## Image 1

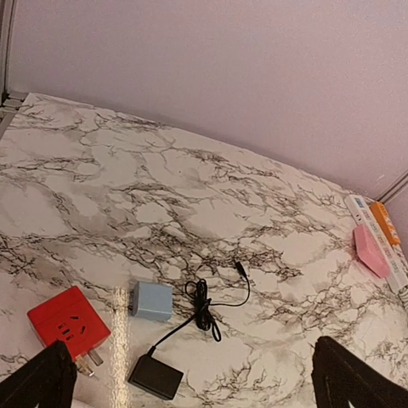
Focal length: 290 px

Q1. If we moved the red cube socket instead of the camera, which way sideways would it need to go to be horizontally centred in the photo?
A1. right

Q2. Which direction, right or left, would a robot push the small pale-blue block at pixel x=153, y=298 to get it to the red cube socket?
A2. left

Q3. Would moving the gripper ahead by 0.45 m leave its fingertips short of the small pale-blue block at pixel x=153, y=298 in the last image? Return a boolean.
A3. false

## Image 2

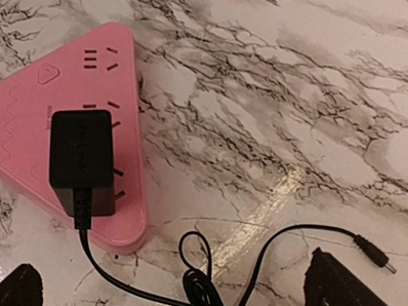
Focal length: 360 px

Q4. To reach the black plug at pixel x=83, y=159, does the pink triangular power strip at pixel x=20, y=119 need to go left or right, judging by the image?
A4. right

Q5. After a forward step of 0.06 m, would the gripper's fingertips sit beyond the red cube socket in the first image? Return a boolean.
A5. false

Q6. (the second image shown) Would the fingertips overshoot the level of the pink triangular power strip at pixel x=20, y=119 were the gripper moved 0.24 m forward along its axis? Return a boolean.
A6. true

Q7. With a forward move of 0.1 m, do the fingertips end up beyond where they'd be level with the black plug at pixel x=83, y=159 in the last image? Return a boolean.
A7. true

